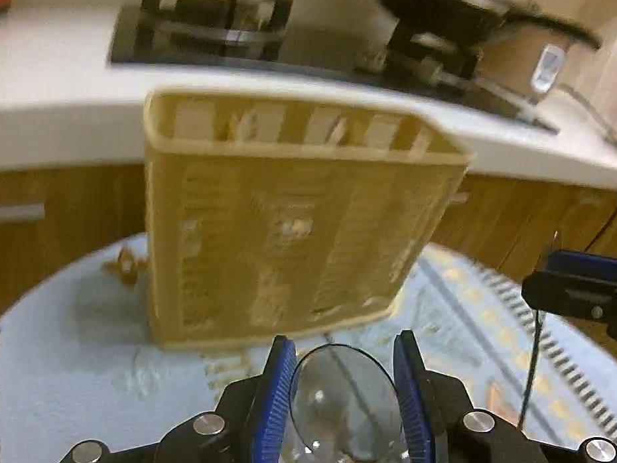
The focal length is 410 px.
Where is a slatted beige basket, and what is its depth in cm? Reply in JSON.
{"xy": [280, 231], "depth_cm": 20.8}
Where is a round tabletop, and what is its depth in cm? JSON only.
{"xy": [35, 404], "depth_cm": 17.4}
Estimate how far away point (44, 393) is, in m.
0.181
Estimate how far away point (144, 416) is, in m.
0.198
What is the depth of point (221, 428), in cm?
7.8
